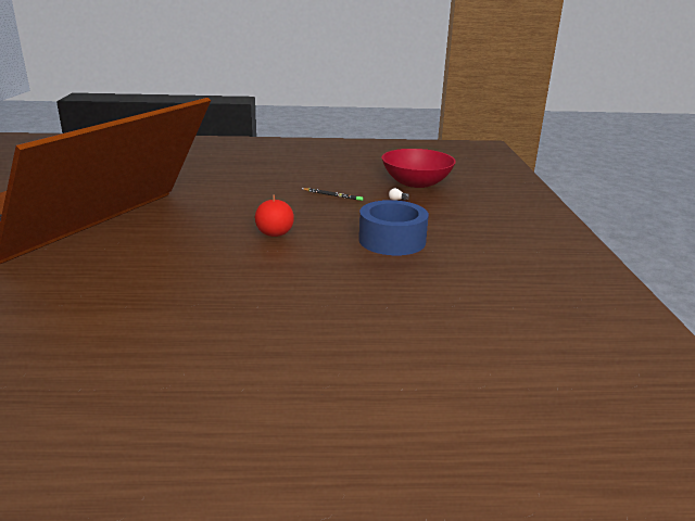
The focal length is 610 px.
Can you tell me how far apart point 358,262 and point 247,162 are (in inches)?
20.32

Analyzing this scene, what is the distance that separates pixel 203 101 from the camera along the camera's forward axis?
0.970 metres

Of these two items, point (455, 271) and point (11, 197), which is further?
point (455, 271)

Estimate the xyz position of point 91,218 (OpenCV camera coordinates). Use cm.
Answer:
(-40.3, -6.6, 95.8)

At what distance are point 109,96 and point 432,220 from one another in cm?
169.5

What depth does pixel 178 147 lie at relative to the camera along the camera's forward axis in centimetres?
101.1

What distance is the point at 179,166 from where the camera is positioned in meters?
1.065

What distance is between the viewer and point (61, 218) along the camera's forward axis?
2.923 feet

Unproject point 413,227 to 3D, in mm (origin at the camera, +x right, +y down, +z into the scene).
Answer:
(97, -49, 897)

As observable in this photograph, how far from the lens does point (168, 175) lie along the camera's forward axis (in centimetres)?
105.6

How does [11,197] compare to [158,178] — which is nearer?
[11,197]

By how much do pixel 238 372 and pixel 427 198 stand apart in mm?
603

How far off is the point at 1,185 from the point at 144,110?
1141 millimetres

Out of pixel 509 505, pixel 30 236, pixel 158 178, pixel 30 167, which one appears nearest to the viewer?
pixel 509 505

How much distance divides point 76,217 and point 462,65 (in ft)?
7.385

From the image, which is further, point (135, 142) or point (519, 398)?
point (135, 142)

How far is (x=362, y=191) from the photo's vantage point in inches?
45.49

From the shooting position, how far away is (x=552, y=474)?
0.529m

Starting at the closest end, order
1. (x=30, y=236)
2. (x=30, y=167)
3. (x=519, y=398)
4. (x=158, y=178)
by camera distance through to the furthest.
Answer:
(x=519, y=398) < (x=30, y=167) < (x=30, y=236) < (x=158, y=178)

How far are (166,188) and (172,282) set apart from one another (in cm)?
32.4

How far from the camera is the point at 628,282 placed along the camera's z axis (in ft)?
2.800

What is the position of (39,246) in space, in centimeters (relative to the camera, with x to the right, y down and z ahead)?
(-45.3, -2.0, 89.7)

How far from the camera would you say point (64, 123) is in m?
2.207
